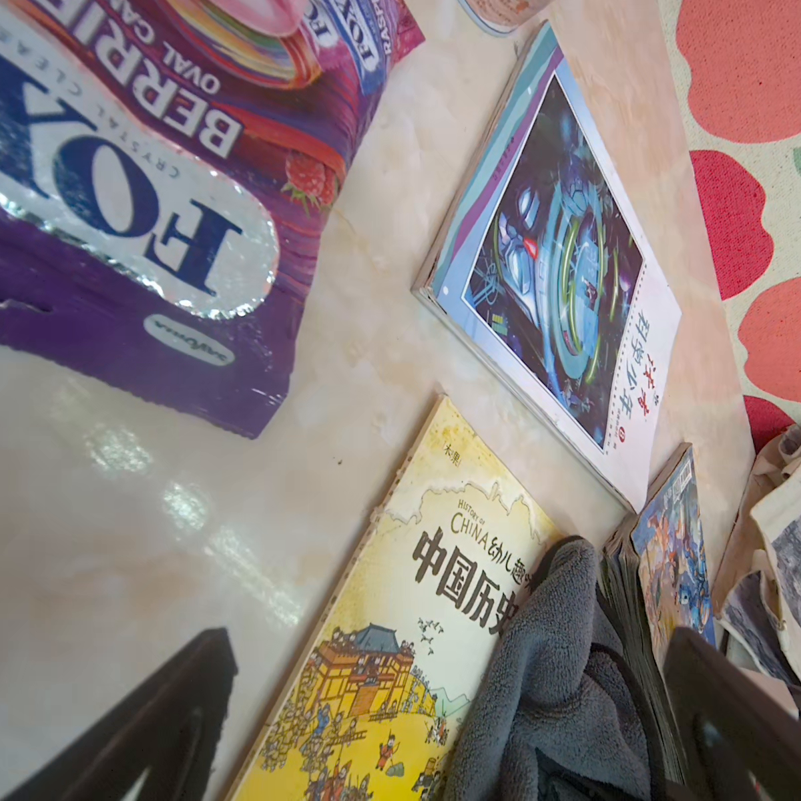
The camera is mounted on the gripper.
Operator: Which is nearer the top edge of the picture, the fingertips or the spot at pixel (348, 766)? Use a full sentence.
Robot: The fingertips are closer to the top edge than the spot at pixel (348, 766).
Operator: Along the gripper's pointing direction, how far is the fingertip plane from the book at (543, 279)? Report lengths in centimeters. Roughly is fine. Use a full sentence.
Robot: Along the gripper's pointing direction, the book at (543, 279) lies ahead of the fingertips by 20 cm.
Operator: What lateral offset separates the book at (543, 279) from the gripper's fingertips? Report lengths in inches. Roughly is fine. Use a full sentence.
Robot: To be in line with the book at (543, 279), the fingertips should slide 2 in to the right.
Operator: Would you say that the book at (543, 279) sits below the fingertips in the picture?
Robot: No.
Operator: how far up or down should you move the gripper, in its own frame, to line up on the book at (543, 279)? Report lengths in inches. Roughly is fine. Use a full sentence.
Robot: The TCP, moving up or down in the gripper's own frame to center on the book at (543, 279), needs to go 1 in up.
